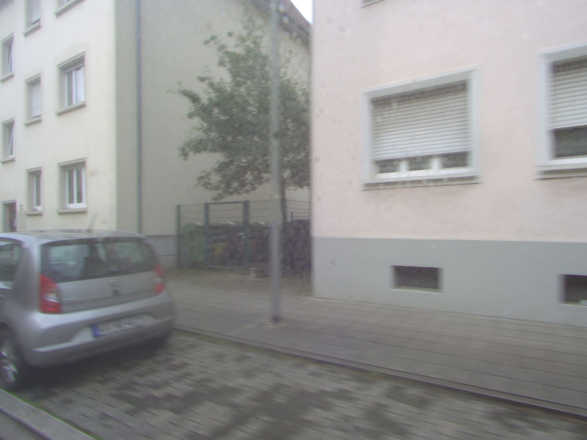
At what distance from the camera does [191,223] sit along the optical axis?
12.5 m

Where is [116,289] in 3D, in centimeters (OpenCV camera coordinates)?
(-185, 71, 400)

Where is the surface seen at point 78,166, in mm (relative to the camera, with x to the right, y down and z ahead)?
(-6834, -1616, 12341)

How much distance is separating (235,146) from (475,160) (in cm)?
615

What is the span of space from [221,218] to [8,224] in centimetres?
883

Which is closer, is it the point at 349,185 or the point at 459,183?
the point at 459,183

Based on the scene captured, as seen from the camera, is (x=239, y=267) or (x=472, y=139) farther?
(x=239, y=267)

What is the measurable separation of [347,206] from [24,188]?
522 inches

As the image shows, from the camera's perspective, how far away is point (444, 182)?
18.3ft

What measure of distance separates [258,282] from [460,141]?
214 inches

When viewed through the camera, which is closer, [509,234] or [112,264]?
[112,264]

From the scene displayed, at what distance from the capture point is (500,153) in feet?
16.9

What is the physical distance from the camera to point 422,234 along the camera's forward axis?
5.78 m

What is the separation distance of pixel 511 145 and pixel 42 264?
5.87 meters

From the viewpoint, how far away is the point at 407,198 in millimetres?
5941

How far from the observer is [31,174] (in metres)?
14.0

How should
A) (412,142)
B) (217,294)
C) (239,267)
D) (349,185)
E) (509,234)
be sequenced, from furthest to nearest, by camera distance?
(239,267), (217,294), (349,185), (412,142), (509,234)

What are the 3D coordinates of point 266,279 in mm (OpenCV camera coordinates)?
(-683, 1453, 9449)

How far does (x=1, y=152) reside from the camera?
15.9 m

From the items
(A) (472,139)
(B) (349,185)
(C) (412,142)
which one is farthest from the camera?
(B) (349,185)

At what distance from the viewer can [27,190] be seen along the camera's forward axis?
14086 millimetres

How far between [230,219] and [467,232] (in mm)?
9945

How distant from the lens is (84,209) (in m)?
11.5
